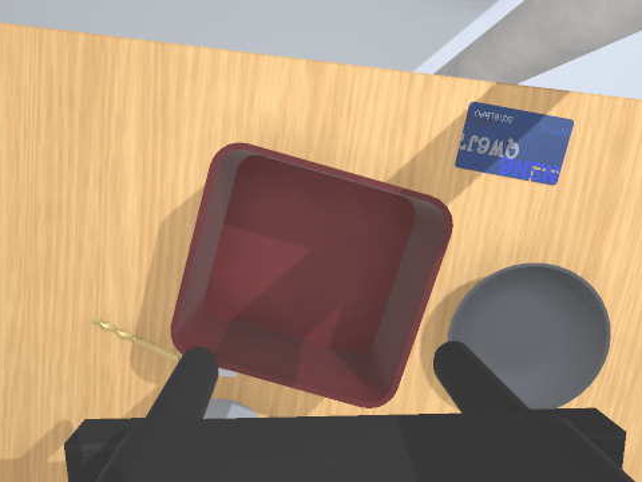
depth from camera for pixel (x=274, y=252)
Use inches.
14in
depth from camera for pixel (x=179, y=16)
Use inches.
38in
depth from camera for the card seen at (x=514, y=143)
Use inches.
14in
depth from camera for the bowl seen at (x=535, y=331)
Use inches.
15in
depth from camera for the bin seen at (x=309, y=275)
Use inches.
15in
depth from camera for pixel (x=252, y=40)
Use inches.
39in
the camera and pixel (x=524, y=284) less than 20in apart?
yes
